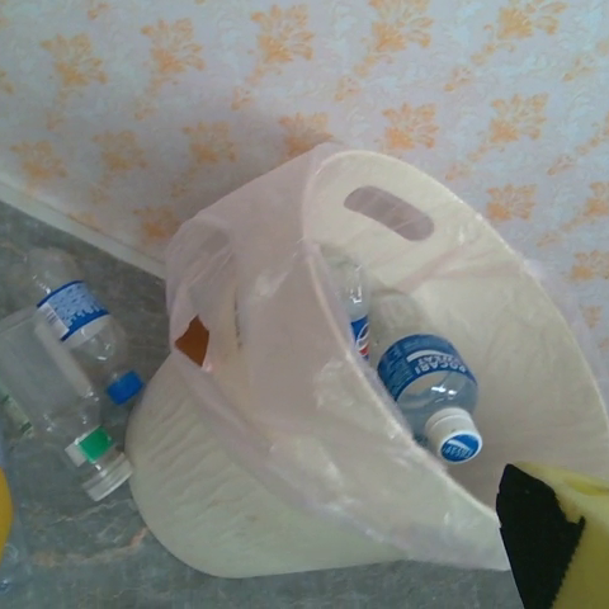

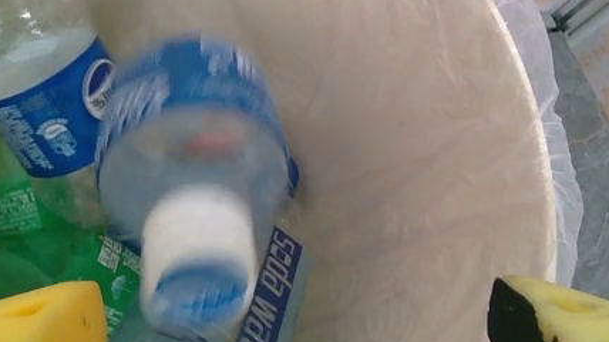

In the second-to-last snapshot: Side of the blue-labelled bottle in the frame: right.
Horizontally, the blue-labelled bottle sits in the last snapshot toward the left.
